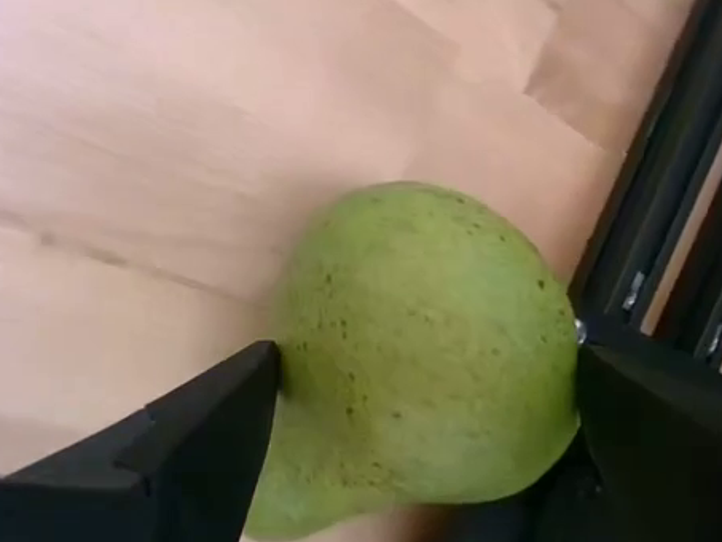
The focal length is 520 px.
1. Give me the depth of the green pear @ (424, 362). I need it in centimeters. Format: JSON
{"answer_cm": 9.1}
2. Give me the depth of the spot at (572, 340). I need it in centimeters. Format: JSON
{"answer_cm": 10.2}
3. Give me the depth of the black frame rail @ (673, 163). I need it in centimeters. Format: JSON
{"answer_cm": 17.7}
4. Give me the depth of the spot at (101, 423). I need it in centimeters. Format: JSON
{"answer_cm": 14.6}
